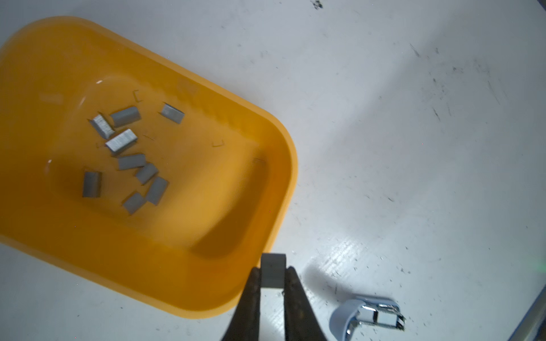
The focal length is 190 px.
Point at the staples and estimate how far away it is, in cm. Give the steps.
Position in the image: (127, 140)
Endpoints: (110, 149), (133, 132)
Size in pixels = √((133 − 110)² + (149 − 132)²) = 29 px
Real size ≈ 2.8 cm
Depth = focal length × real size ÷ size in pixels = 190 × 2.8 ÷ 29 = 18.3 cm
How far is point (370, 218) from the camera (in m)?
0.23
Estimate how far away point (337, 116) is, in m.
0.24
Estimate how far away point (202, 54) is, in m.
0.23
